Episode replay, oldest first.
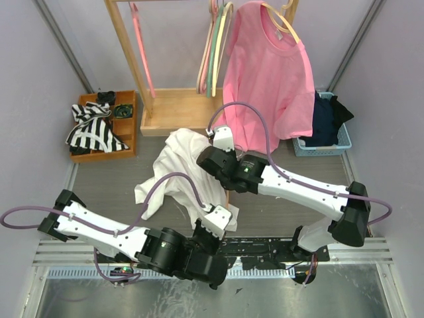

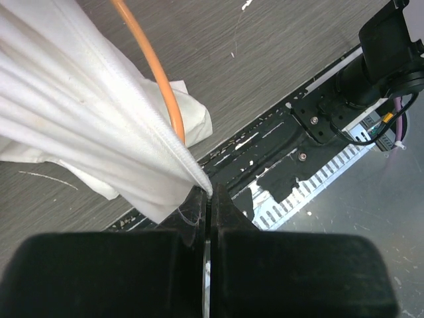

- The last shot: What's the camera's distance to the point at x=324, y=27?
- 15.8 inches
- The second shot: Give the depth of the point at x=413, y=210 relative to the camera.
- 14.3 inches
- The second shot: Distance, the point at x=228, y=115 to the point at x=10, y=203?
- 12.1 inches
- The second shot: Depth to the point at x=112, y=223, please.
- 13.2 inches
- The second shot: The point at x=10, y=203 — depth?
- 12.9 inches
